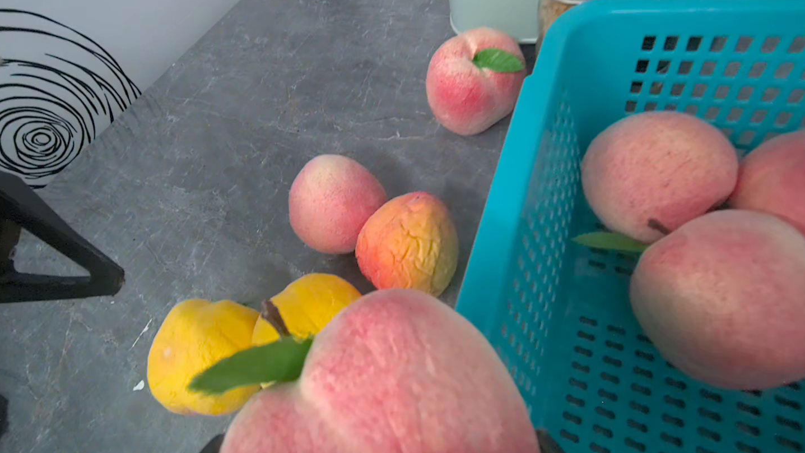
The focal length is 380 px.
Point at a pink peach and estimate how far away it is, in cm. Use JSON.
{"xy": [377, 417], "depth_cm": 7.1}
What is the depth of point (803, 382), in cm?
19.1
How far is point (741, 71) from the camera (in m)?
0.207
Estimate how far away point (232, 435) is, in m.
0.078
